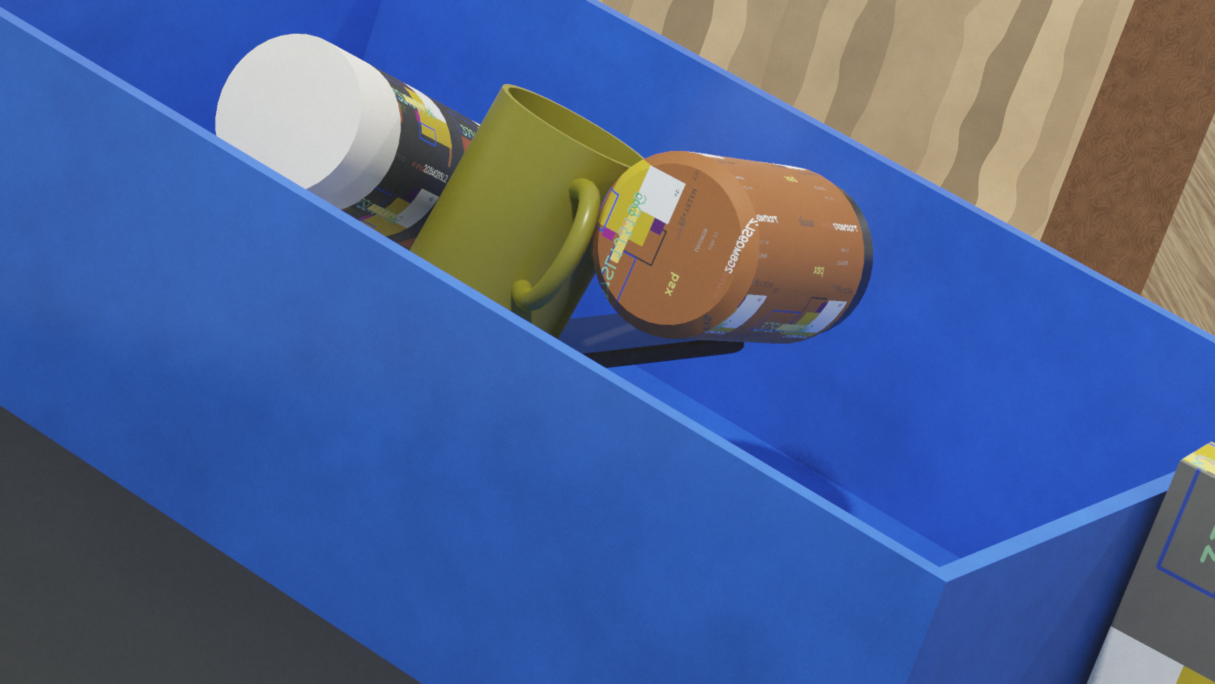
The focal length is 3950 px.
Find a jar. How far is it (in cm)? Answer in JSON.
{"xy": [730, 250], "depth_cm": 175.5}
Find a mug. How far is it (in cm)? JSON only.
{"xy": [526, 207], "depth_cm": 181.2}
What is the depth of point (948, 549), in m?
2.006
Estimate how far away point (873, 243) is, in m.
2.003
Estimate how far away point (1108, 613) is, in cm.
172.8
